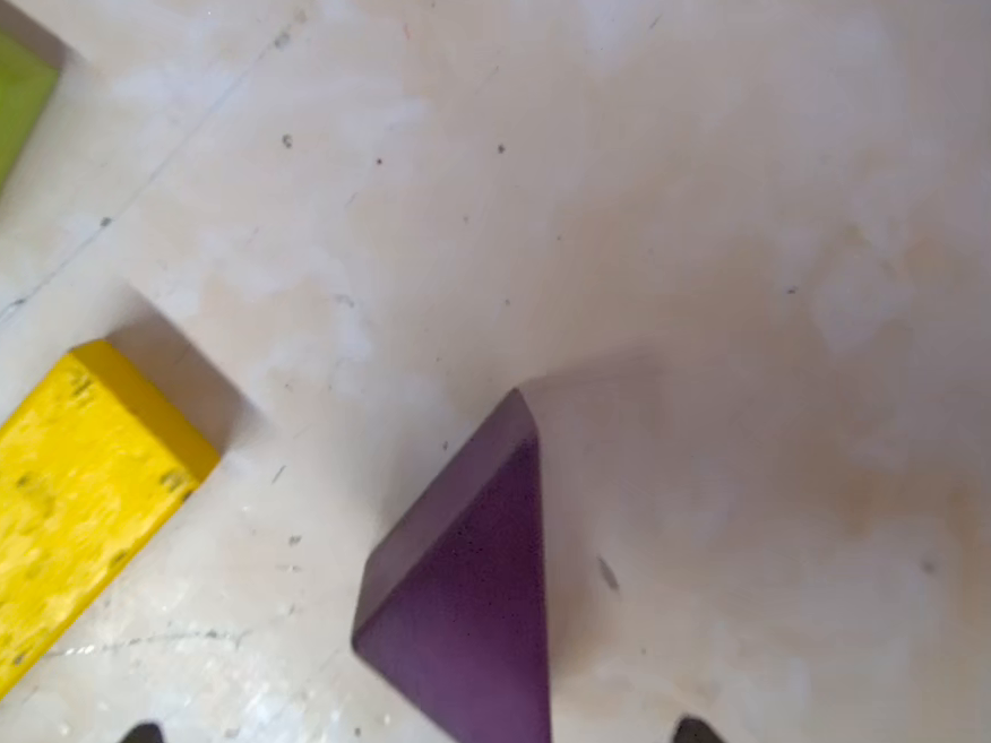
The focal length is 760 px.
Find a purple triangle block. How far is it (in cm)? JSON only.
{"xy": [450, 604], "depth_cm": 11.3}
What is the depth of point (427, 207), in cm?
13.2
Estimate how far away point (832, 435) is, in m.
0.135
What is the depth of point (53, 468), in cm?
12.5
